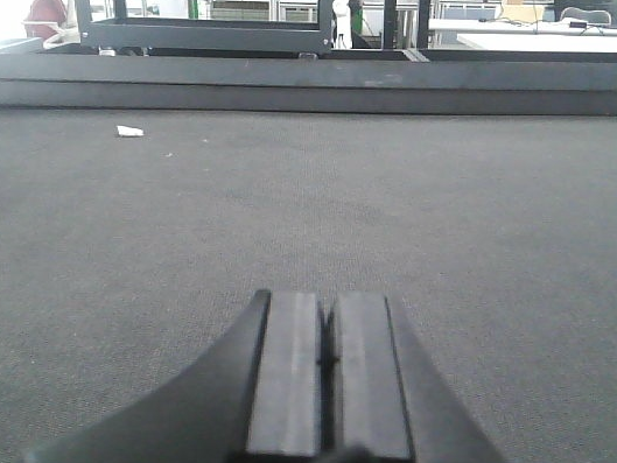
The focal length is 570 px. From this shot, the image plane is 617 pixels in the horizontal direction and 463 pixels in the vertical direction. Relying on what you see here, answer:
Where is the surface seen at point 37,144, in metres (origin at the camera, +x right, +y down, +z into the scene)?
(-0.337, -0.109, 0.719)

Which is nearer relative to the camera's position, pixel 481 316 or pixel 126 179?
pixel 481 316

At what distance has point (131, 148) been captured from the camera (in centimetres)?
71.1

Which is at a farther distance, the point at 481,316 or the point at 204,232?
the point at 204,232

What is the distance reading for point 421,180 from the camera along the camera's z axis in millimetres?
631

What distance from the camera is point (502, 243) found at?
0.49 meters

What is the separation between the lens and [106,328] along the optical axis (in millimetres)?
361

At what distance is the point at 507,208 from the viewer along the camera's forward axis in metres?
0.56

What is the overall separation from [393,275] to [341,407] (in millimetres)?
356

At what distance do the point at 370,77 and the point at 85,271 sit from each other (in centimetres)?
56.4

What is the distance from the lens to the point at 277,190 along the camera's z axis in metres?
0.59

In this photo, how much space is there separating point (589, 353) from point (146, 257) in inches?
12.48

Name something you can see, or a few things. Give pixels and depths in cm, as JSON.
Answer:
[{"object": "conveyor", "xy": [364, 200], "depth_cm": 57.2}, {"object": "small white scrap", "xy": [130, 132], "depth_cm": 76.5}]

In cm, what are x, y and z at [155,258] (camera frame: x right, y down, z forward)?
(-11.9, 2.1, 44.9)

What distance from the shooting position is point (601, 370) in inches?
13.21

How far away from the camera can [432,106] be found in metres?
0.88

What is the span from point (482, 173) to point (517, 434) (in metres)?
0.42

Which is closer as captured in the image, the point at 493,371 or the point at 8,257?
the point at 493,371
